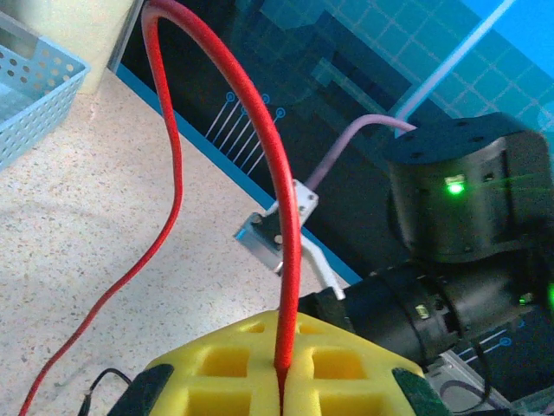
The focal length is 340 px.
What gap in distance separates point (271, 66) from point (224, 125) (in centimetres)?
14.0

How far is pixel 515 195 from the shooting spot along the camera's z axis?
160 millimetres

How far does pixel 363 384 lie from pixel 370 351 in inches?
0.43

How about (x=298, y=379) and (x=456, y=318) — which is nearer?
(x=298, y=379)

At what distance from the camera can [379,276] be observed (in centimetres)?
20.1

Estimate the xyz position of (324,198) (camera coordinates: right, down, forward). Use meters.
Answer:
(0.085, -0.017, 0.609)

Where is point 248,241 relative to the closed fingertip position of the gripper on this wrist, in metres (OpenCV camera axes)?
(-0.019, -0.013, 0.118)

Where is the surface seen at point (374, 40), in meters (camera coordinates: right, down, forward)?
(0.144, -0.246, 0.493)

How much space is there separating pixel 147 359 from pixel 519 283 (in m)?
0.295

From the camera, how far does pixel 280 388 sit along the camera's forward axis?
0.200 ft

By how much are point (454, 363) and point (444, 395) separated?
3.49 inches

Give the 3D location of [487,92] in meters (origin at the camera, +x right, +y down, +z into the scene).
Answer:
(0.294, -0.160, 0.464)

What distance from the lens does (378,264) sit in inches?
24.20

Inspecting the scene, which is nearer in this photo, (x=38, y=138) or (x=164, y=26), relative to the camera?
(x=38, y=138)

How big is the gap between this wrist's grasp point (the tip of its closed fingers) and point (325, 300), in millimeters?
78

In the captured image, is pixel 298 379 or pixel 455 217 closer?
pixel 298 379

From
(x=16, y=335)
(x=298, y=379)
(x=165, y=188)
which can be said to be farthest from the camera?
(x=165, y=188)

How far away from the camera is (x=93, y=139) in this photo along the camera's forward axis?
0.458 m

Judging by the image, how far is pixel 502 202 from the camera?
16.1 cm

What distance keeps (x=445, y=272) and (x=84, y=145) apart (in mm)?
446

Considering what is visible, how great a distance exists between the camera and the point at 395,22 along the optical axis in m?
0.476

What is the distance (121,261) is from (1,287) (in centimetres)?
10.3

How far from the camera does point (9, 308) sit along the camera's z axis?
0.881 feet

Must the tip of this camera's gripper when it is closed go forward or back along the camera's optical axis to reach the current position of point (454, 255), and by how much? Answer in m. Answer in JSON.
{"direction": "forward", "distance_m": 0.078}

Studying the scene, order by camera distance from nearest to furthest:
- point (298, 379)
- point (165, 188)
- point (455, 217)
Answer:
point (298, 379) < point (455, 217) < point (165, 188)

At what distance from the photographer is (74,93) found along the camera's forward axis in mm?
419

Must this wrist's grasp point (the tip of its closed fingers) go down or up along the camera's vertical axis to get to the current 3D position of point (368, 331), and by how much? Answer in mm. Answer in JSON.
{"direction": "down", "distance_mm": 31}
